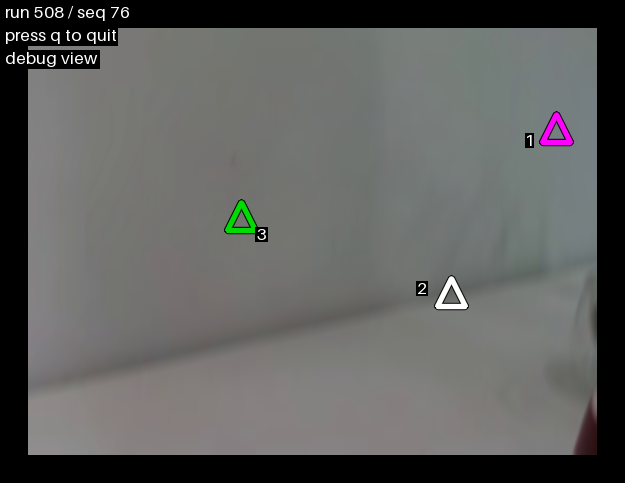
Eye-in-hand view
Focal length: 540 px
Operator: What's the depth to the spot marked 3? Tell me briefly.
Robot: About 20.2 inches from the camera.
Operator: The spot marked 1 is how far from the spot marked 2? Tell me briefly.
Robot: approx 9.8 inches
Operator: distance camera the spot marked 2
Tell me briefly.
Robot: Approximately 27.2 inches.
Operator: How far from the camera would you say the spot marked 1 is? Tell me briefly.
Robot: Roughly 27.4 inches from the viewpoint.
